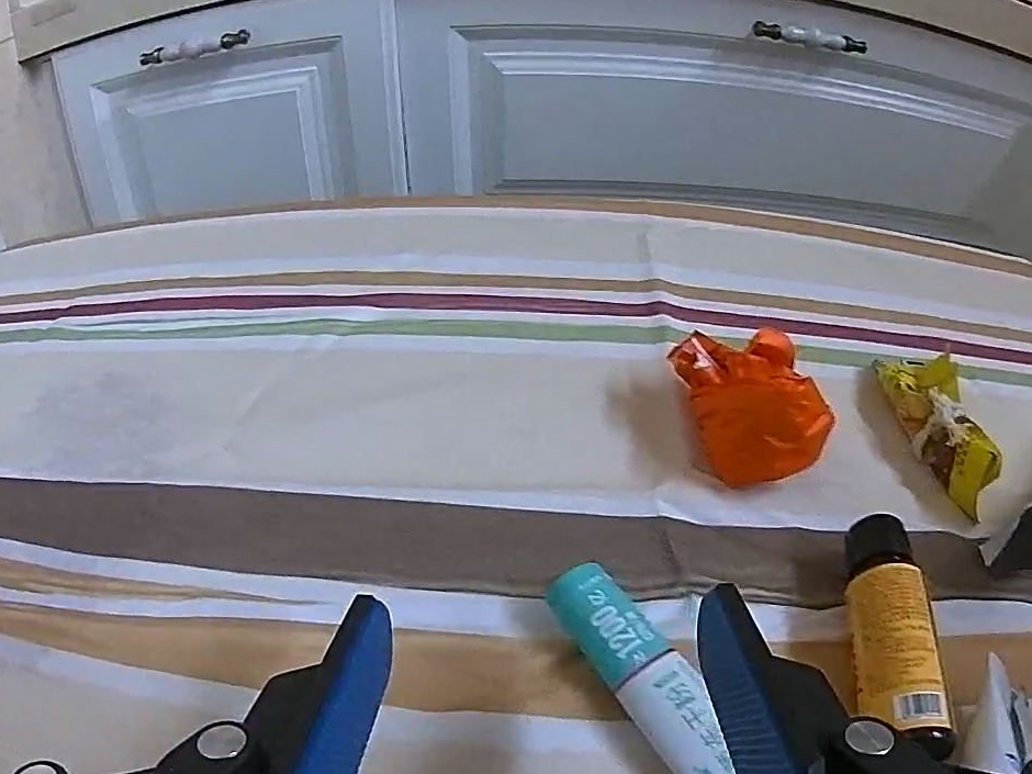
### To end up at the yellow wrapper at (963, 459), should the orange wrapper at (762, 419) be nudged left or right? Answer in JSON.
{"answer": "right"}

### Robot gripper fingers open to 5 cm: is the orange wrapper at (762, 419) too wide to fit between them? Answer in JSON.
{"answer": false}

